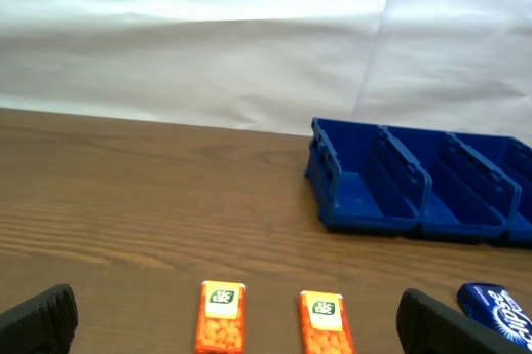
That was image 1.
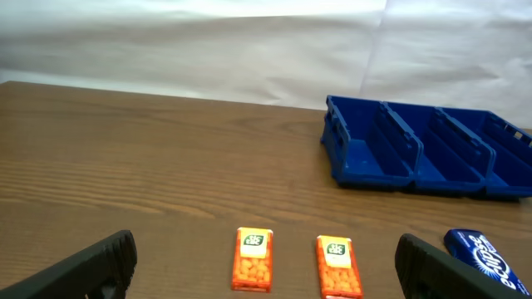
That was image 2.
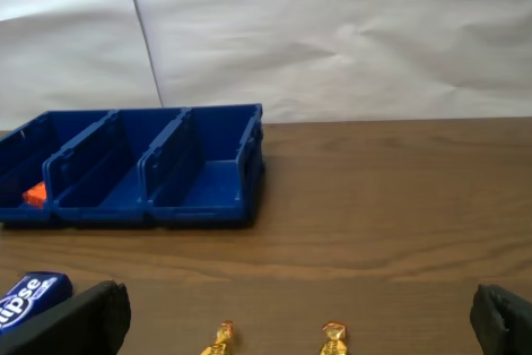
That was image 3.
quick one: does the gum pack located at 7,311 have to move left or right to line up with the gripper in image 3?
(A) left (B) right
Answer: B
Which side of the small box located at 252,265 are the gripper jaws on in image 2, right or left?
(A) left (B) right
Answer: B
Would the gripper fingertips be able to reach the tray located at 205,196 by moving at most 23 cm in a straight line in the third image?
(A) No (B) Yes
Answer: A
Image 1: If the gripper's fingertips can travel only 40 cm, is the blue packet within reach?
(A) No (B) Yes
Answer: B
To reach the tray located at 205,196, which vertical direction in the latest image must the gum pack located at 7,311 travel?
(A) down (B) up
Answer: B
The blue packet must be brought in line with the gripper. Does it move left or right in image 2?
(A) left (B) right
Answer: A
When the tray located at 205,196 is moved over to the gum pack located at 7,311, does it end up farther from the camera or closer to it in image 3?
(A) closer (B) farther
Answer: A
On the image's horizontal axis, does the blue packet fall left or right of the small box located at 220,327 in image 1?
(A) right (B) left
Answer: A
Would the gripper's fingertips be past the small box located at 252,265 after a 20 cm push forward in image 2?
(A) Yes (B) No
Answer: A
